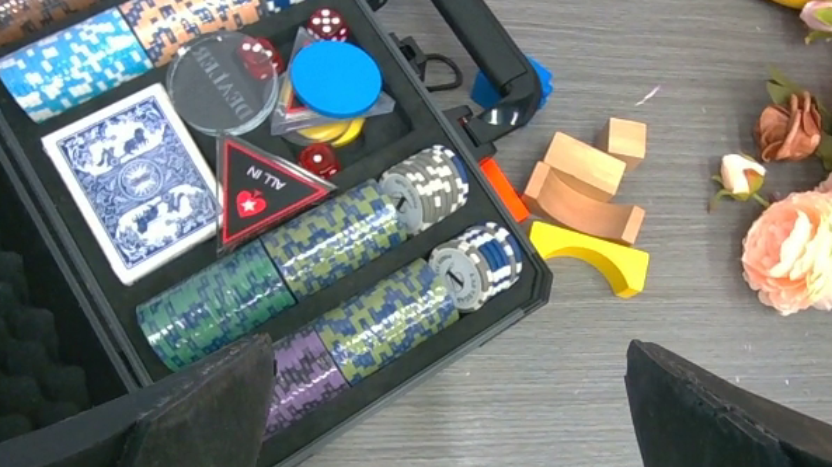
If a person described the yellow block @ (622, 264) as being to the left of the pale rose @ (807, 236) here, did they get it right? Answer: Yes.
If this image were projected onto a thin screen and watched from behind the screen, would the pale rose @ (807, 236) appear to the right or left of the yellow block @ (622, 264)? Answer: Left.
